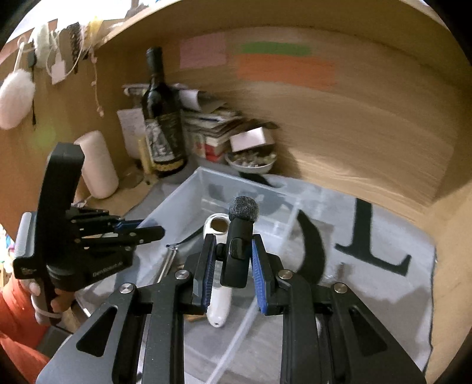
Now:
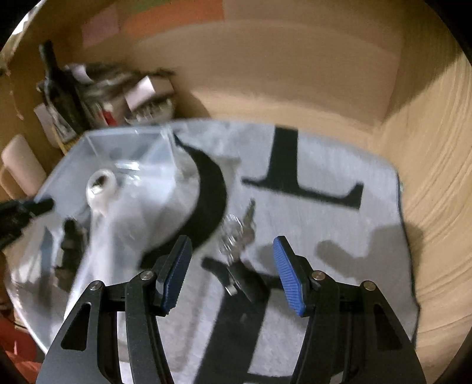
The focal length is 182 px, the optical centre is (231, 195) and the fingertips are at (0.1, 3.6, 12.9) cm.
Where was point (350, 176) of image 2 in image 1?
[403, 249]
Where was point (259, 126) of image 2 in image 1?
[345, 197]
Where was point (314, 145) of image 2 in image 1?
[383, 220]
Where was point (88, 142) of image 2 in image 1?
[199, 177]
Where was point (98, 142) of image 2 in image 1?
[210, 180]
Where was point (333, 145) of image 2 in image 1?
[395, 221]
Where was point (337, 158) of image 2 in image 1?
[397, 233]
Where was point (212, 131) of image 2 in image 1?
[309, 194]
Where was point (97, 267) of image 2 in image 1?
[211, 307]
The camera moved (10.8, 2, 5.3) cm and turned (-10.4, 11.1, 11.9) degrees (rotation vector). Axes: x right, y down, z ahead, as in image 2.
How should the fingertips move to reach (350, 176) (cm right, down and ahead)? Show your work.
In image 1: (403, 249)
Lens distortion: too large to triangulate
Depth: about 22.8 cm
Right of the camera: about 17.5 cm
Down from the camera: about -2.8 cm
From the fingertips = (right, down, depth) - fingertips = (17.5, -2.8, 22.8) - (0.1, 3.6, 12.9) = (17.4, -6.4, 9.9) cm
If I closed now, would that point be between the fingertips? no
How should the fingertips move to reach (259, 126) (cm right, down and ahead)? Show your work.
In image 1: (345, 197)
Lens distortion: too large to triangulate
Depth: about 30.4 cm
Right of the camera: about 4.9 cm
Down from the camera: about -12.3 cm
From the fingertips = (right, down, depth) - fingertips = (4.9, -12.3, 30.4) - (0.1, 3.6, 12.9) = (4.8, -15.9, 17.5) cm
If I closed now, would that point be between the fingertips? no
